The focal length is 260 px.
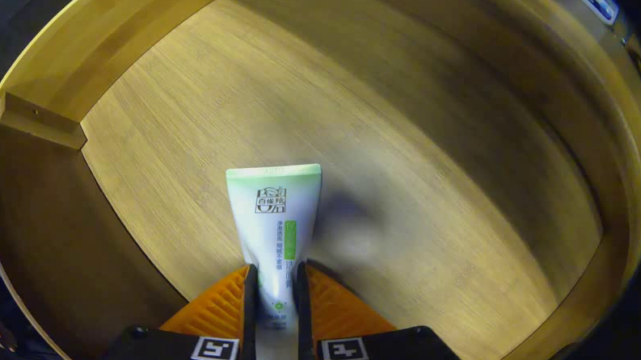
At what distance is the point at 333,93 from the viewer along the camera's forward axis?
17.2 centimetres

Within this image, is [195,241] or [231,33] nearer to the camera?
[195,241]

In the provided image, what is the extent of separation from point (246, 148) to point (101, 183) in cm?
12.9

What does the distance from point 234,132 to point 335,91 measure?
7.6 centimetres

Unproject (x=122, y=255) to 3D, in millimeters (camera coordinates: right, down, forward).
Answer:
(-127, 60, 131)

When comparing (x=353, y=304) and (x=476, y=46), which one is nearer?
(x=353, y=304)

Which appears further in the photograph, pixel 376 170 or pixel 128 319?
pixel 376 170

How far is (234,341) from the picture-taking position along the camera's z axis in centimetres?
6.6

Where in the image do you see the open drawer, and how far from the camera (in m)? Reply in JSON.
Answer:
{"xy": [341, 107], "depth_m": 0.170}

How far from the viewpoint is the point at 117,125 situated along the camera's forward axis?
164mm

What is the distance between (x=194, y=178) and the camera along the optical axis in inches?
6.29

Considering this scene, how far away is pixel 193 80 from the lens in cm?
17.0

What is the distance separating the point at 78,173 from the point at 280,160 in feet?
0.538

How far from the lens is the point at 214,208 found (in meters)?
0.157

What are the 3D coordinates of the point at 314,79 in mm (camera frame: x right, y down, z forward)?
(-3, -80, 173)

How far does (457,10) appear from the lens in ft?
0.475

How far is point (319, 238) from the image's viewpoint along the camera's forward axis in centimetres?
15.7

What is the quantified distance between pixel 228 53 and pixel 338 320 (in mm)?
209

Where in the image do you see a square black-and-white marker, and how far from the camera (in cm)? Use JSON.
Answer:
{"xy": [217, 349], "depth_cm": 5.9}
